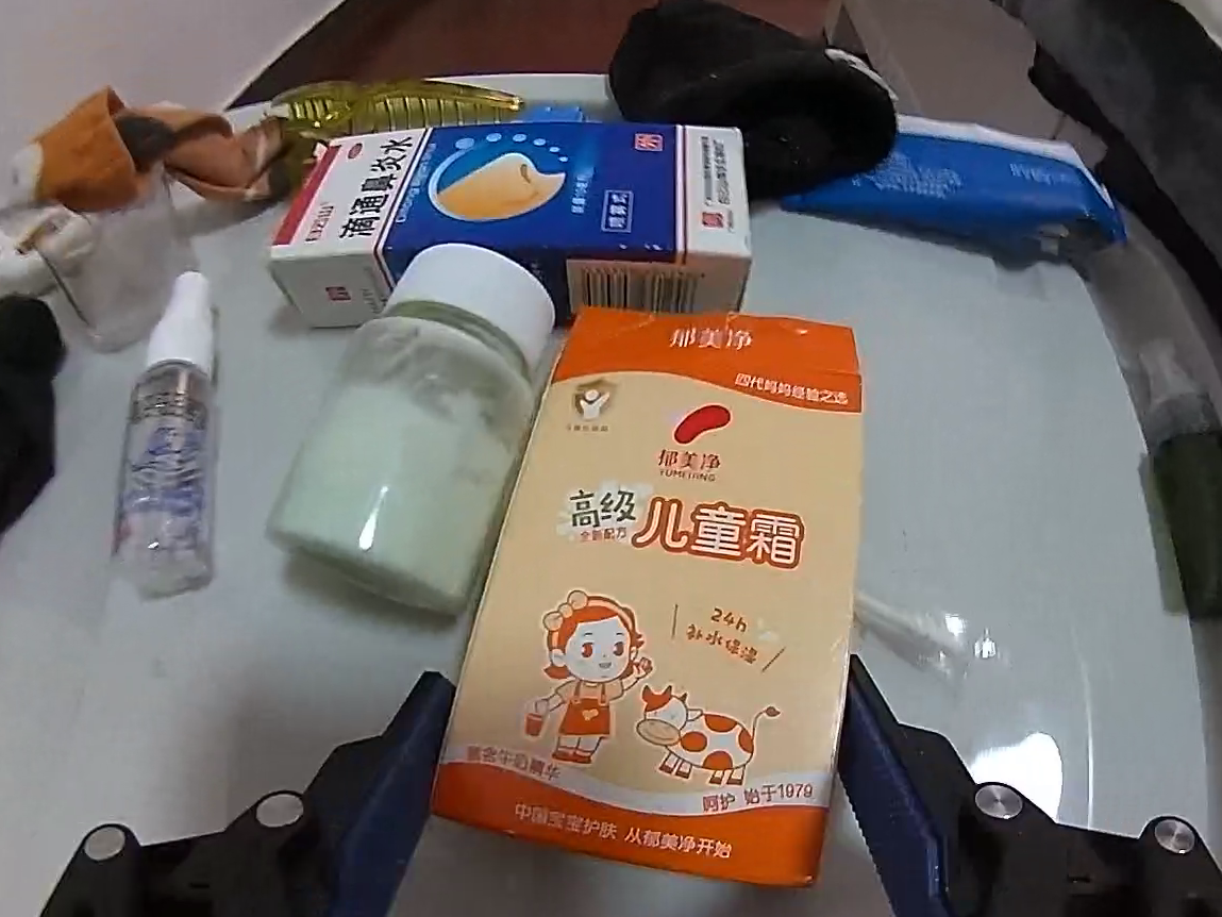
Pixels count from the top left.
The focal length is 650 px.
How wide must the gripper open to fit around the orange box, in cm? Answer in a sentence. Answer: Edge to edge, the orange box spans 6.4 cm.
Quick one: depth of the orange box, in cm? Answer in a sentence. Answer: The z-distance from the camera to the orange box is 11.1 cm.
